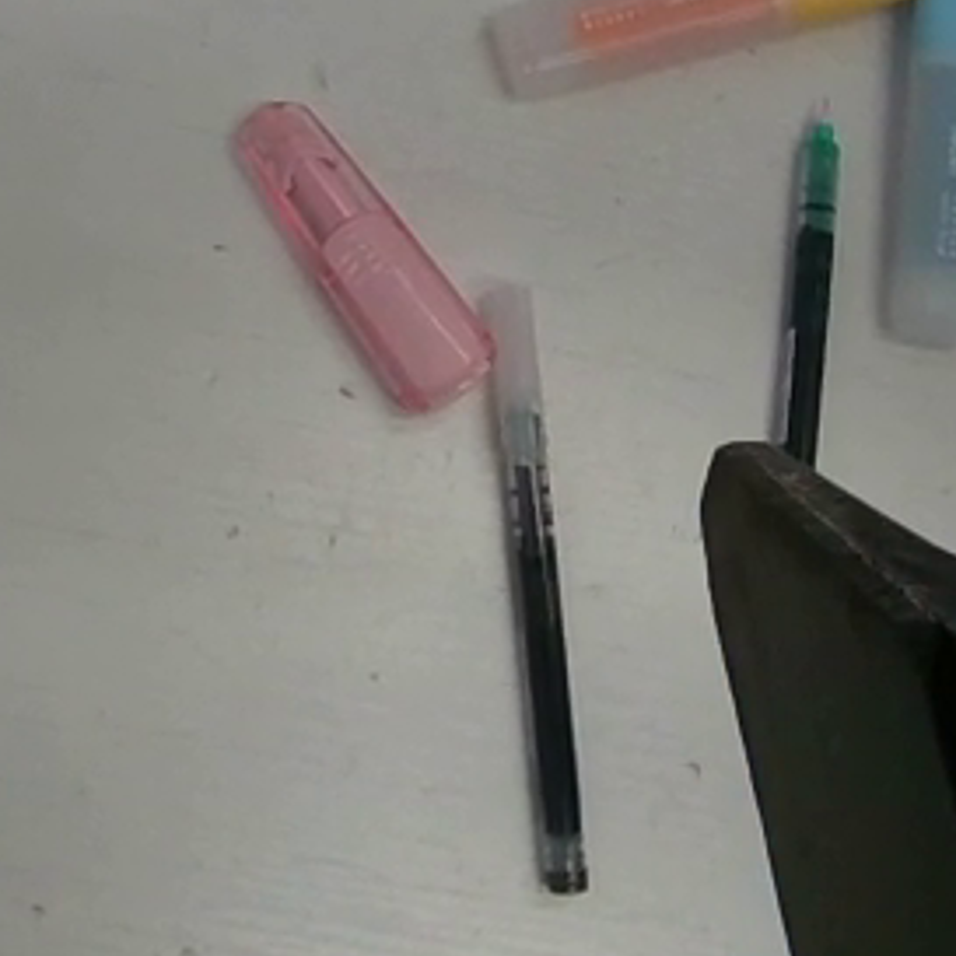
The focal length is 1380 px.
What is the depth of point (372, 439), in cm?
33.4
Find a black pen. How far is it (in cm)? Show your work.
Location: (520, 414)
Opposite edges: (506, 289), (567, 892)
Span in pixels = √((567 - 506)² + (892 - 289)²) = 606 px
Actual span ≈ 14.1 cm
Distance from the camera = focal length · actual span / span in pixels = 1380 · 14.1 / 606 = 32.1 cm
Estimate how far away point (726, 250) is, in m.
0.358
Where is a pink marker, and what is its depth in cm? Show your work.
Location: (404, 309)
Opposite edges: (267, 106), (459, 395)
Span in pixels = √((459 - 267)² + (395 - 106)²) = 347 px
Actual span ≈ 8.6 cm
Distance from the camera = focal length · actual span / span in pixels = 1380 · 8.6 / 347 = 34.2 cm
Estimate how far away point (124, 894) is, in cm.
30.3
